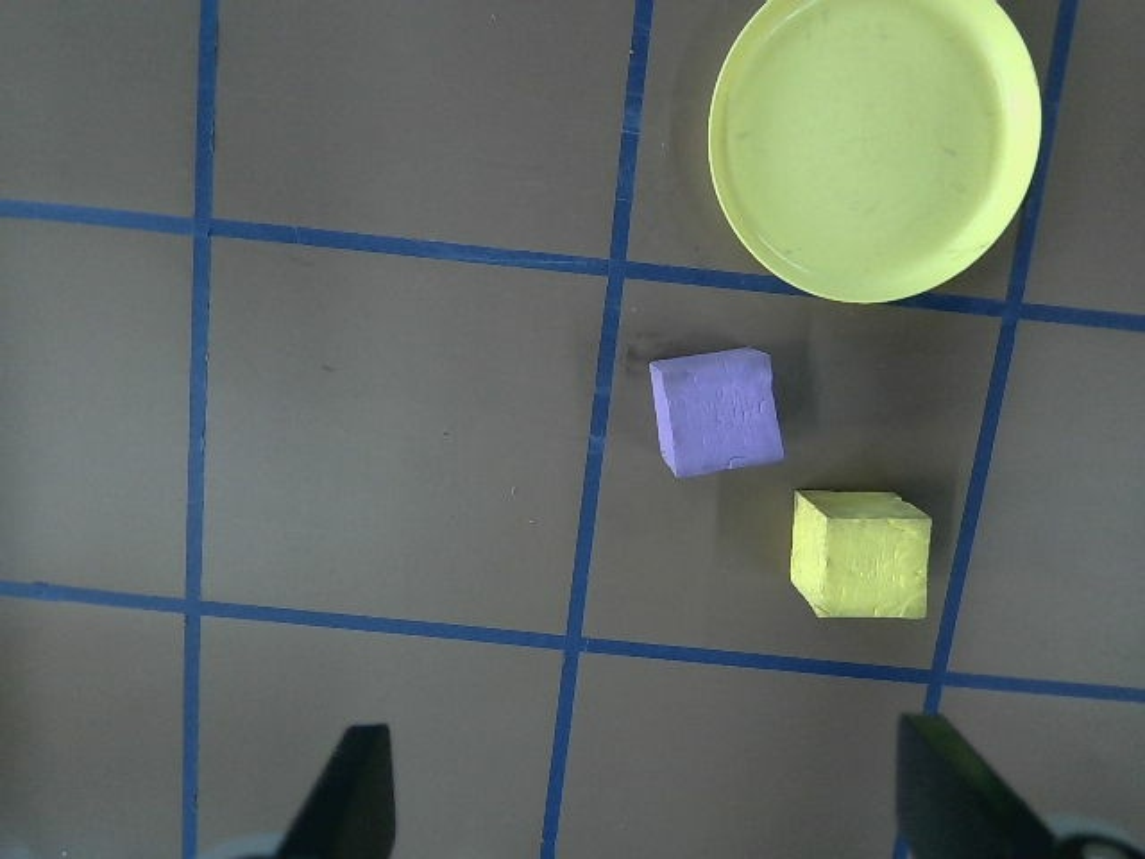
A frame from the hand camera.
<question>Suppose the right side of the image were blacked out. Would the block seen at (861, 544) be hidden?</question>
<answer>yes</answer>
<question>If I pad the canvas so the plate seen at (877, 124) ends up centred, which side needs the extra padding, right or left?</question>
<answer>right</answer>
